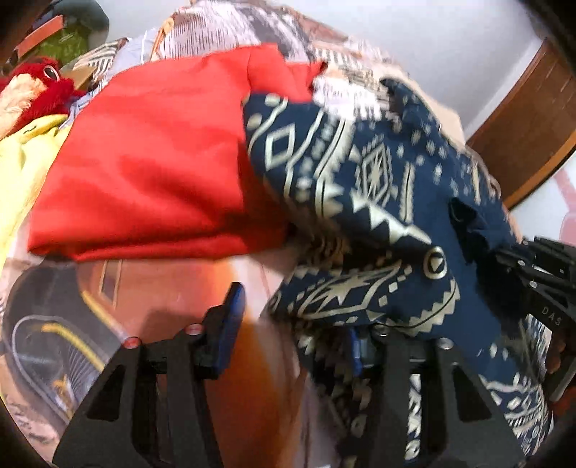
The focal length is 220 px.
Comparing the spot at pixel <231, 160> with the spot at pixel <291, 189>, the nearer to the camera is the spot at pixel <291, 189>.
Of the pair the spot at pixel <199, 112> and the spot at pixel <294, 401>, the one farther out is the spot at pixel <199, 112>.
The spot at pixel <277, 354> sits 4.4 inches from the camera.
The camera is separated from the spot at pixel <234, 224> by 5.1 inches.
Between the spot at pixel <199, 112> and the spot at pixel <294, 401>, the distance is 8.1 inches.
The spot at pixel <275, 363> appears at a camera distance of 4.2 inches.
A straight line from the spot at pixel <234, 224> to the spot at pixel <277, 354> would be 3.1 inches long.
